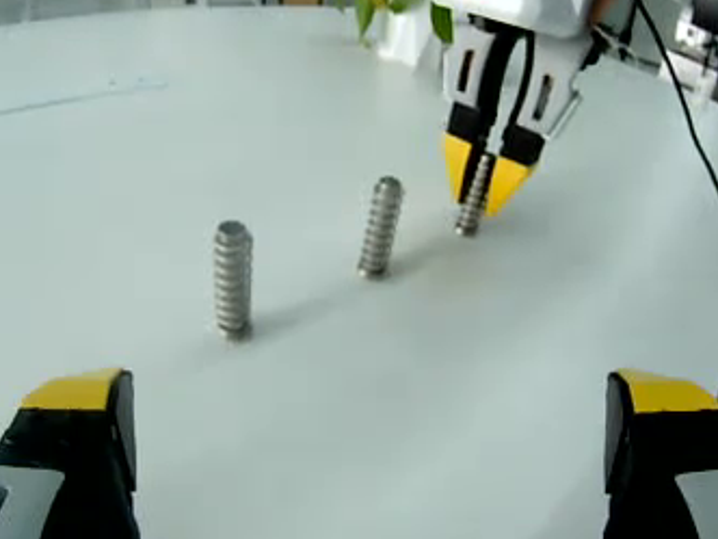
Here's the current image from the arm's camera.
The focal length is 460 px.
- camera distance: the spot at (375, 382) less than the spot at (349, 314)?
= yep
- Which is closest to the camera between the spot at (530, 217) and the spot at (303, 518)?
= spot at (303, 518)
- Kindly provide the distance between the spot at (530, 217) and the spot at (303, 518). (Unit: mm) Just the number.
= 274
- How far away from the viewer does the spot at (83, 306) sit in mm? Just the number.
= 197
